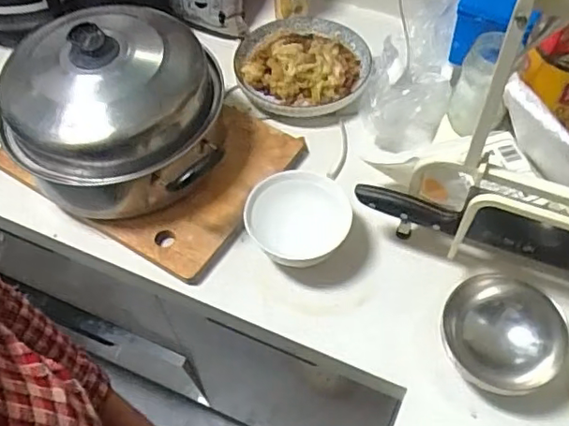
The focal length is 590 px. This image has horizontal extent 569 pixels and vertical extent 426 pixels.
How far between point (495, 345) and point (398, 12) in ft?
1.98

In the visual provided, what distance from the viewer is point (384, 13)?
990mm

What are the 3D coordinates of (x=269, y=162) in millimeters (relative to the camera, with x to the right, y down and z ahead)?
(-20, -67, 782)

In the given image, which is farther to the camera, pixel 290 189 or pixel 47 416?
pixel 290 189

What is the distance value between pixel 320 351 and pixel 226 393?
2.378 feet

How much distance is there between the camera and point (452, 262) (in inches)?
27.56

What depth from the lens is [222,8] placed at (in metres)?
0.91

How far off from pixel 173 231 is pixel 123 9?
27.1cm

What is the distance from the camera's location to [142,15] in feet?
2.38

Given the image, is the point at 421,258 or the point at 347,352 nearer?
the point at 347,352

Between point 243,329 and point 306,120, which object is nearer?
point 243,329

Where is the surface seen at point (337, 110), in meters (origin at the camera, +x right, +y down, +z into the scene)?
(0.076, -0.146, 0.834)

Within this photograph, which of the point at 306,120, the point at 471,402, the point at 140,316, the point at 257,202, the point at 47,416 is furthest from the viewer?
the point at 140,316

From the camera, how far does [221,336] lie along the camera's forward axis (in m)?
1.31

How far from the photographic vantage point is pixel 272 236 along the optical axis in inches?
27.38

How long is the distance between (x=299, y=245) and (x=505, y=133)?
0.29 m

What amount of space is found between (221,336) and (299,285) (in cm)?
65.2

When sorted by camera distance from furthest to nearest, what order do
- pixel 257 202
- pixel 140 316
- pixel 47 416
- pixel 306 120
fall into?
pixel 140 316 → pixel 306 120 → pixel 257 202 → pixel 47 416

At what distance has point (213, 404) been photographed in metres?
1.31

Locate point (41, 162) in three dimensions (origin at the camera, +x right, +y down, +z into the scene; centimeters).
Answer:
(-27.2, -5.7, 66.6)

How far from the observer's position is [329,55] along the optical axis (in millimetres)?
874

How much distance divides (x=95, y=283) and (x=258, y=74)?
473 millimetres

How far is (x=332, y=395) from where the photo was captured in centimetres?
126.6
